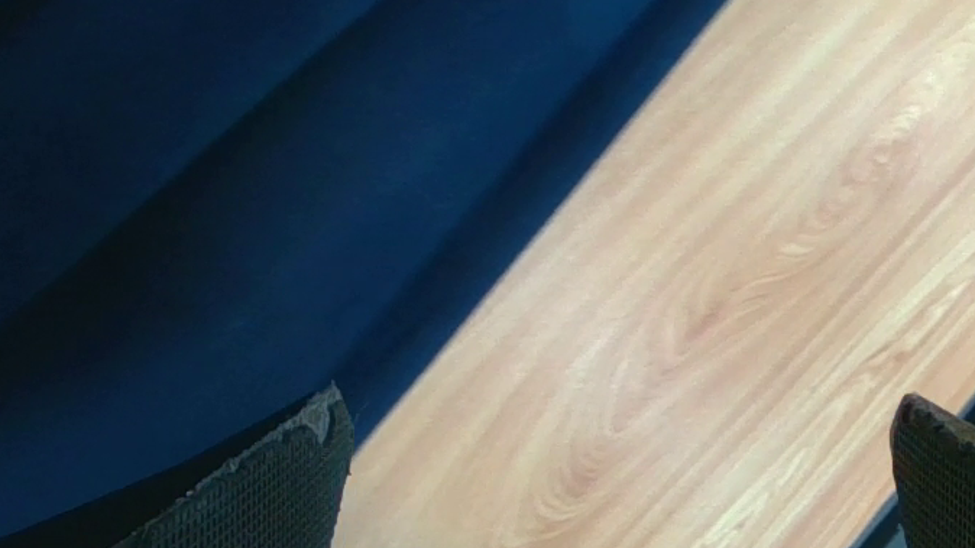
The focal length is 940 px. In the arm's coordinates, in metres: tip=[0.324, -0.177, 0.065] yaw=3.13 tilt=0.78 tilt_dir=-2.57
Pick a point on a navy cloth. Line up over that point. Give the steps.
Navy cloth: pixel (187, 195)
Where the gripper would land: (434, 290)
Error right in the picture ≈ -0.042 m
Error up in the picture ≈ 0.032 m
Picture right, in the arm's axes = (cos(yaw), sin(yaw)) = (cos(3.13), sin(3.13)) = (-1.000, 0.012)
Picture up, in the arm's axes = (-sin(yaw), cos(yaw)) = (-0.012, -1.000)
Move = error right × picture right + error up × picture up = -0.042 × (-1.000, 0.012) + 0.032 × (-0.012, -1.000) = (0.042, -0.033) m
Target = tip + move = (0.324, -0.177) + (0.042, -0.033) = (0.366, -0.210) m
Length of the move = √(0.042² + (-0.033)²) = 0.053 m
Lined up before the move (within 0.02 m)? 0.053 ≥ 0.02, so no
